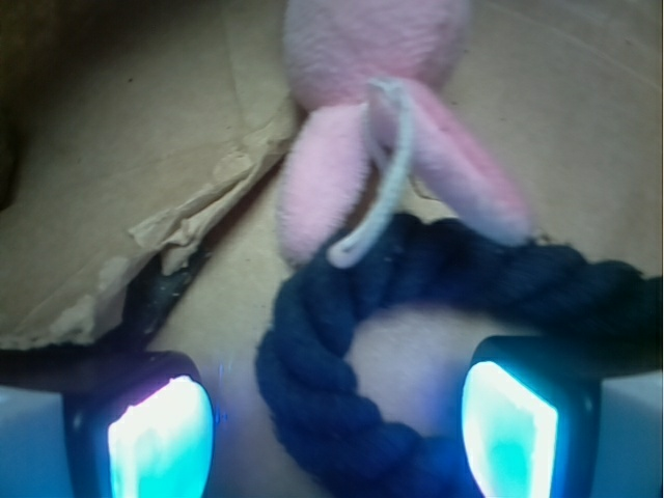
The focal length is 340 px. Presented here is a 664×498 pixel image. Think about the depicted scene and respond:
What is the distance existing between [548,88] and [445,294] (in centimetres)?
6.3

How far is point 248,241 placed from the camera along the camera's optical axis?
3.15 inches

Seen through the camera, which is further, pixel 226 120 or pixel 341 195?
pixel 226 120

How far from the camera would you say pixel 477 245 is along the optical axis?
0.227 feet

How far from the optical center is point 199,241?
0.07 m

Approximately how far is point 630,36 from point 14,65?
0.618 ft

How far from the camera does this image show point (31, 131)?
96mm

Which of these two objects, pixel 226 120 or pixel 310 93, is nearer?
pixel 310 93

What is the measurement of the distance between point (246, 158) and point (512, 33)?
82 mm

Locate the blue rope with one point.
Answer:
(310, 363)

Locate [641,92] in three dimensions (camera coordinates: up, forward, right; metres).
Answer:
(0.044, 0.081, 0.088)

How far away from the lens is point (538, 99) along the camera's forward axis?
0.08 m

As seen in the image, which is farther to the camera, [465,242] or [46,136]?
[46,136]

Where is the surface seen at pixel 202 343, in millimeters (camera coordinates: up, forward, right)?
(-20, 74, -25)

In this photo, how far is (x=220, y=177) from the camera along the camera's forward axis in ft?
0.24

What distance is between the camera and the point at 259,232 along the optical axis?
0.08m

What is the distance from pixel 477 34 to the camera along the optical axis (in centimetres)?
9.0

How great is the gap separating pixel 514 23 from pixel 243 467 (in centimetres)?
13.2
